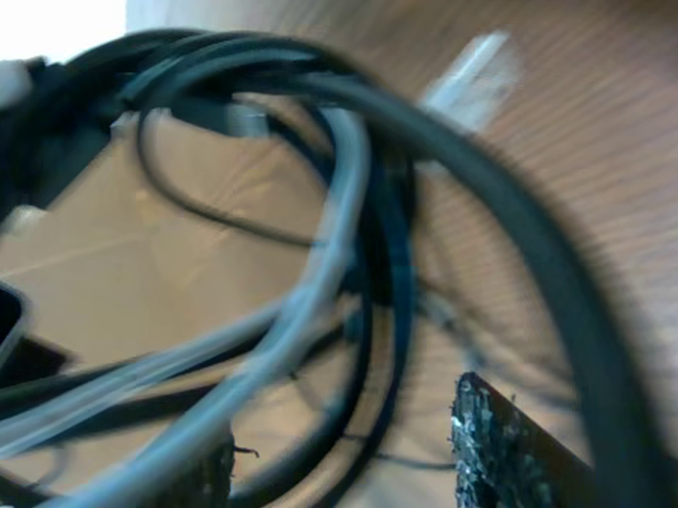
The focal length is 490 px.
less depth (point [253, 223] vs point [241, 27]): point [241, 27]
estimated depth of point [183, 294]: 33.3 inches
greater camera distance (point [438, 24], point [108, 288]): point [108, 288]
